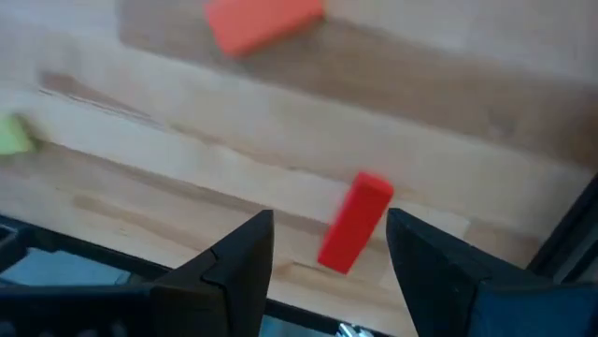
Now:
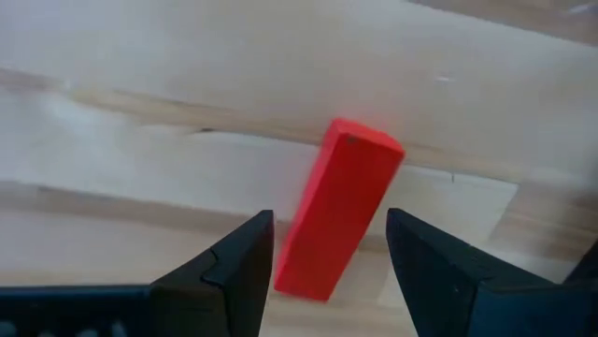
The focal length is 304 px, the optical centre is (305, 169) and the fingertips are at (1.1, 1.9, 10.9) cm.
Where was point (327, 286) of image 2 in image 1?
[346, 265]
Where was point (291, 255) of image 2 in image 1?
[328, 243]
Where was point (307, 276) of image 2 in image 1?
[335, 256]
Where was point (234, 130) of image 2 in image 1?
[307, 171]
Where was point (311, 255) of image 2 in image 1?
[338, 244]
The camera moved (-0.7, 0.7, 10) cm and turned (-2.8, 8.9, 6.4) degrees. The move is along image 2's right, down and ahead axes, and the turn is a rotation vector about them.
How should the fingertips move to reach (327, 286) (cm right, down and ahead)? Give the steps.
In image 1: (346, 265)
Lens distortion: small
Without the rotation = (346, 265) rotated by (2.8, -8.9, -6.4) degrees = (308, 246)
Disparity in y = 246 - 286 = -40 px
Pixels from centre = 246 - 169 = 77 px
Depth = (focal length × move down - pixels from centre × move ahead) / disparity = (304 × 0.7 - 77 × 10) / (-40) = (212.8 - 770) / (-40) = -557.2 / (-40) = 13.9 cm
Right of the camera = (x - centre x) × depth / focal length = (327 - 305) × 13.9 / 304 = 1.0 cm
Down from the camera = (y - centre y) × depth / focal length = (286 - 169) × 13.9 / 304 = 5.3 cm
Offset = (right, down, depth) - fingertips = (1.0, 5.3, 13.9) - (1.1, 1.9, 10.9) = (-0.1, 3.4, 3.0) cm
Between the fingers? no
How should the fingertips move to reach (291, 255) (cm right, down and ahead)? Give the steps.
In image 1: (328, 243)
Lens distortion: small
Without the rotation = (328, 243) rotated by (2.8, -8.9, -6.4) degrees = (288, 227)
Disparity in y = 227 - 255 = -28 px
Pixels from centre = 227 - 169 = 58 px
Depth = (focal length × move down - pixels from centre × move ahead) / disparity = (304 × 0.7 - 58 × 10) / (-28) = (212.8 - 580) / (-28) = -367.2 / (-28) = 13.1 cm
Right of the camera = (x - centre x) × depth / focal length = (291 - 305) × 13.1 / 304 = -0.6 cm
Down from the camera = (y - centre y) × depth / focal length = (255 - 169) × 13.1 / 304 = 3.7 cm
Offset = (right, down, depth) - fingertips = (-0.6, 3.7, 13.1) - (1.1, 1.9, 10.9) = (-1.7, 1.8, 2.2) cm
Between the fingers? no
